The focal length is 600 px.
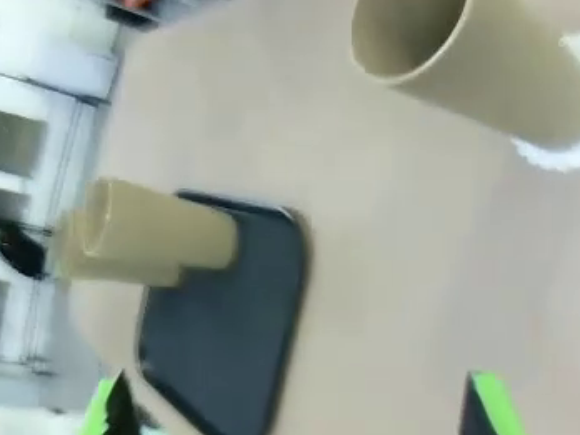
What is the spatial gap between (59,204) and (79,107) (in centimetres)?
73.2

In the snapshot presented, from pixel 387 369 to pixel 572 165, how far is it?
0.691 ft

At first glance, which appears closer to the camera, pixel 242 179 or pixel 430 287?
pixel 430 287

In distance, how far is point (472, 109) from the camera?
0.312 meters

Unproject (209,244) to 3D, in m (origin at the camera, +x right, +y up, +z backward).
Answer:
(-0.088, -0.029, -0.653)

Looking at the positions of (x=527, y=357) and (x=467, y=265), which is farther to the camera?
(x=467, y=265)

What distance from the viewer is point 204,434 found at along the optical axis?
0.625 metres

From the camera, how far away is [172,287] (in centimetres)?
78.5

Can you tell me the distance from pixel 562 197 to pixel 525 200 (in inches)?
1.14

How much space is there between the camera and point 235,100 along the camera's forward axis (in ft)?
2.459

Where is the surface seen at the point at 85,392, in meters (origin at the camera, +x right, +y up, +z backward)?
(-1.272, -1.086, -3.527)

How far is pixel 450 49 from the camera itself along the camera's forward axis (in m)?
0.262

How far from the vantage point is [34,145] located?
4112 mm

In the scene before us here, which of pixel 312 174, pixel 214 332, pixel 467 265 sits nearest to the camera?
pixel 467 265

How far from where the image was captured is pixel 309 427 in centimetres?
52.1

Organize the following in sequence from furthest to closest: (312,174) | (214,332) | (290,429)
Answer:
(214,332)
(312,174)
(290,429)

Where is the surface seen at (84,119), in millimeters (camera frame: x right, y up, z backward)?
(-1535, 738, -4318)

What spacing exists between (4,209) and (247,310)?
155.60 inches

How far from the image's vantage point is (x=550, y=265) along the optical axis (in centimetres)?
36.7

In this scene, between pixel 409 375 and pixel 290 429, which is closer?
pixel 409 375

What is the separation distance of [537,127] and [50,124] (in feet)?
14.194

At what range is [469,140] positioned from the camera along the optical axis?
44.4 cm

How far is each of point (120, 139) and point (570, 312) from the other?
0.901 m
